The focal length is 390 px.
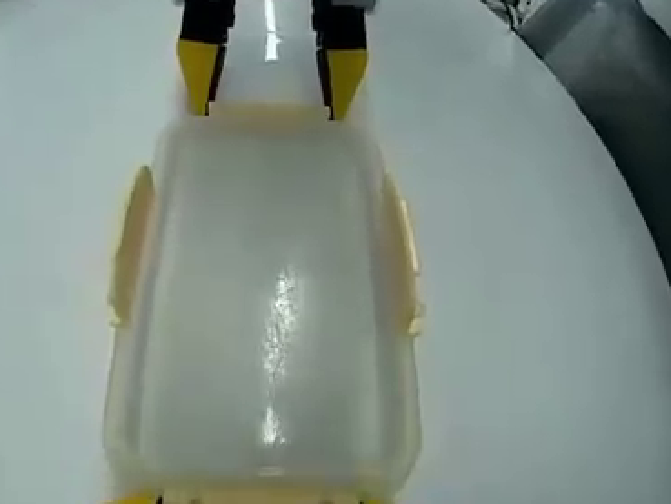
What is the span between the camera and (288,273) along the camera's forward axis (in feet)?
0.495

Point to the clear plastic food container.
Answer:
(268, 312)

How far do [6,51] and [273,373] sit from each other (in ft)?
1.307

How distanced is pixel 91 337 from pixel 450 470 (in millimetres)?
149

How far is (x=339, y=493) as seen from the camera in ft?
0.333

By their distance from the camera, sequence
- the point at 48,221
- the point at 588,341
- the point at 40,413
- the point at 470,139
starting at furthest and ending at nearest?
the point at 470,139, the point at 588,341, the point at 48,221, the point at 40,413

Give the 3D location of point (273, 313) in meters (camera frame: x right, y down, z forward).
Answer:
(-0.023, 0.023, 0.141)

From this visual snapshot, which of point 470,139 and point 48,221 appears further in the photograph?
point 470,139

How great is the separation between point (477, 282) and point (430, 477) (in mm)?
88

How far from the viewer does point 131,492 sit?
0.097 metres

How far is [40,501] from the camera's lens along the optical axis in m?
0.086

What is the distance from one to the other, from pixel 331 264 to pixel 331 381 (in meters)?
0.048

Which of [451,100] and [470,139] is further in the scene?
[451,100]

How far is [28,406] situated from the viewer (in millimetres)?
103

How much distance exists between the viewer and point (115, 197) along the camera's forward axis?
15.9cm

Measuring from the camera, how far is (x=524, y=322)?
0.545 feet

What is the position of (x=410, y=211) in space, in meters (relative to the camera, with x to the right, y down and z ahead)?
(0.036, -0.020, 0.184)

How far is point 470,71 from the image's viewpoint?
28.7cm
